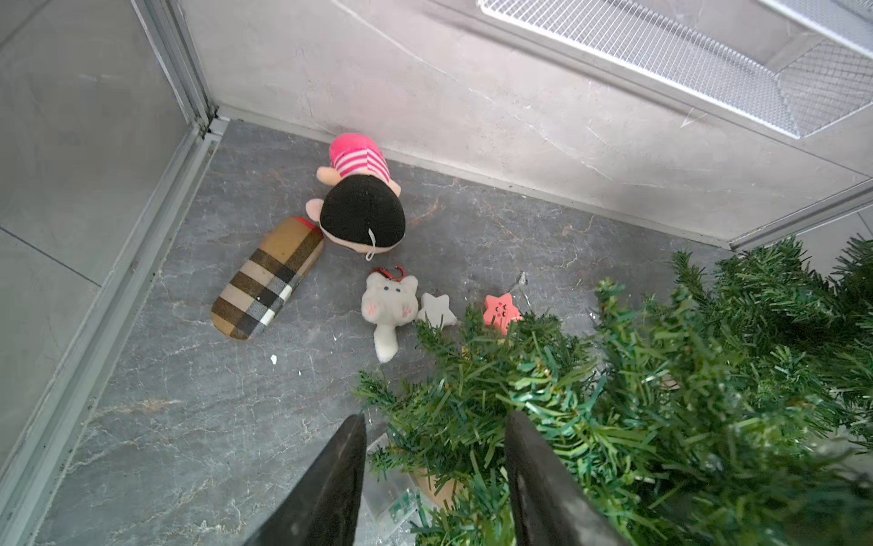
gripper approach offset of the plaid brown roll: 25.6 cm.
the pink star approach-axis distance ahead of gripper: 31.4 cm.
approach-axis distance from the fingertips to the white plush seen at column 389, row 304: 26.3 cm.
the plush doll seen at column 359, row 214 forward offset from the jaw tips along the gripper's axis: 30.5 cm.
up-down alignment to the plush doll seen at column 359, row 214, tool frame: Down by 3.7 cm.
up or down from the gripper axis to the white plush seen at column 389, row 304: Down.
